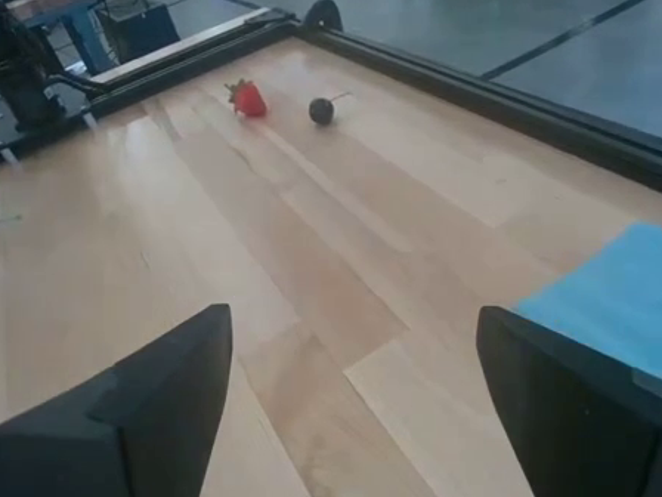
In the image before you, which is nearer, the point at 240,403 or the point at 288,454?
the point at 288,454

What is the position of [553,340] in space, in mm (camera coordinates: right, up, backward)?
(40, -17, -88)

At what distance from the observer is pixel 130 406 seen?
0.063 meters

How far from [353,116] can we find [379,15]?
3.182m

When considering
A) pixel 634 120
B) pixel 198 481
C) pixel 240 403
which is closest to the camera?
pixel 198 481

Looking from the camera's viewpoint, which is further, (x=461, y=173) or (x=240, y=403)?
(x=461, y=173)

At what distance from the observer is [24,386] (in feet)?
0.975

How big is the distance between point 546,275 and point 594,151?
0.124m

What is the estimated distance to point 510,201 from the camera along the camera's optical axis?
1.115 ft

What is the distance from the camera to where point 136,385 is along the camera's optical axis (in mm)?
69

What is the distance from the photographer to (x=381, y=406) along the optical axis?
242mm

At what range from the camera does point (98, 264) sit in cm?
38.0

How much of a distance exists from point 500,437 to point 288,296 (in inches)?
5.89

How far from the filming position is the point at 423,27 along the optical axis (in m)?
2.957

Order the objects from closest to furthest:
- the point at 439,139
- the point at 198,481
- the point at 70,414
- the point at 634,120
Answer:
the point at 70,414, the point at 198,481, the point at 439,139, the point at 634,120

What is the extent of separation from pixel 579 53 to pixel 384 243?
2.466 m

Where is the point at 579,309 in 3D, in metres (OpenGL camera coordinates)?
(0.129, -0.032, -0.252)

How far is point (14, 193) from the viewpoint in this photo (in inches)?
20.10

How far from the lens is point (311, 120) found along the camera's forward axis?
49.2 centimetres

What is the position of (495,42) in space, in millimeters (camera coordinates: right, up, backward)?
(874, 1095, -2586)

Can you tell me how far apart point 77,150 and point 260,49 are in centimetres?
29.5

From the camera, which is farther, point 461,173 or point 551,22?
point 551,22

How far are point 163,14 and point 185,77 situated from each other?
195.1 centimetres
